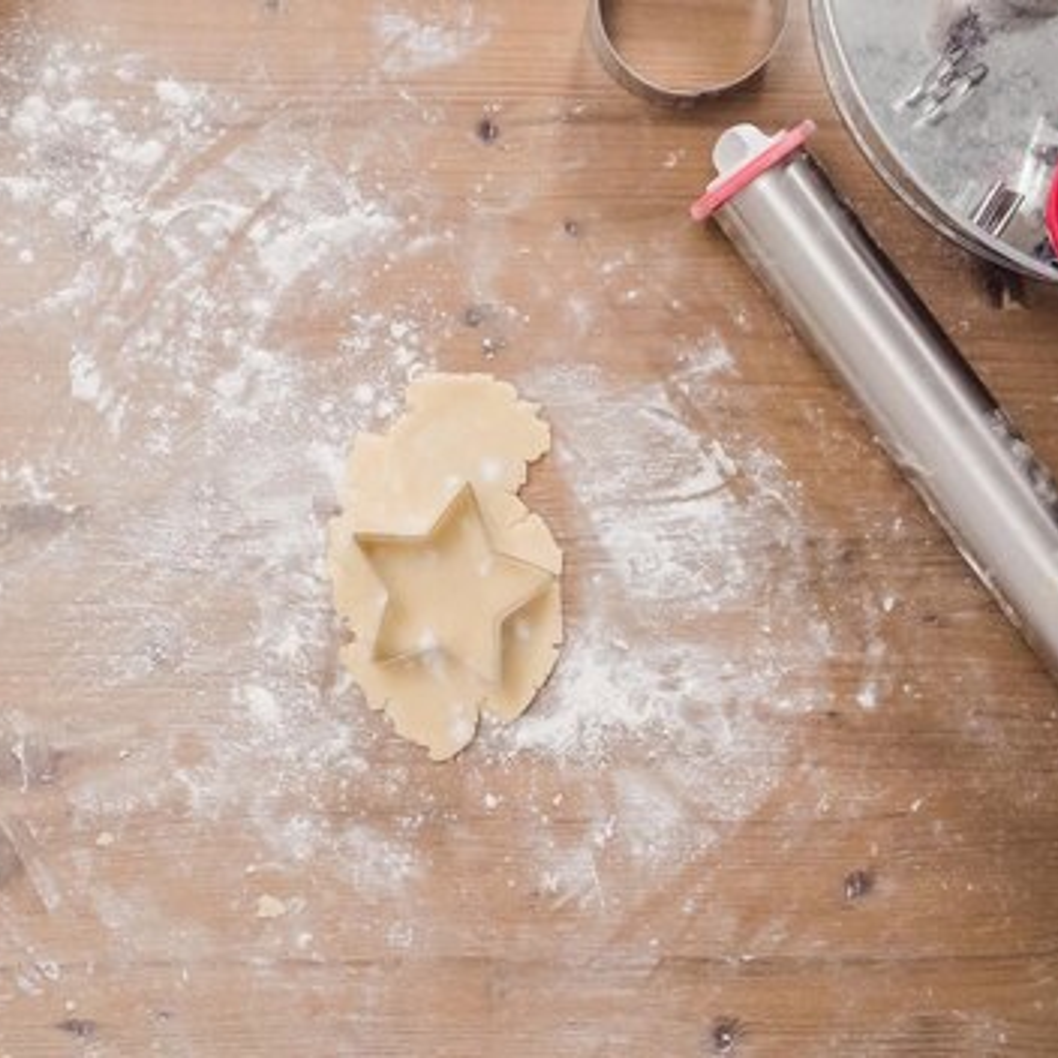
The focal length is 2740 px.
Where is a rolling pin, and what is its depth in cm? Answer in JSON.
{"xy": [1017, 533], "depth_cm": 108.9}
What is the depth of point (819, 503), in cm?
112.0
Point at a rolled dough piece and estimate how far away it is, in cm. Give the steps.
Position in the image: (449, 563)
Endpoints: (443, 758), (452, 377)
Size in pixels = sqrt((452 - 443)**2 + (758 - 377)**2) = 381 px
Physical size ~ 15.4 cm
Distance = focal length * physical size / size in pixels = 2740 * 15.4 / 381 = 110.8 cm
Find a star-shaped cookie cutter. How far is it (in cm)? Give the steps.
Position in the image: (488, 566)
Endpoints: (374, 629), (542, 566)
Size in pixels = sqrt((542 - 374)**2 + (629 - 566)**2) = 179 px
Physical size ~ 7.2 cm
Distance = focal length * physical size / size in pixels = 2740 * 7.2 / 179 = 110.2 cm
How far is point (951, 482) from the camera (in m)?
1.09
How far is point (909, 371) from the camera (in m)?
1.09
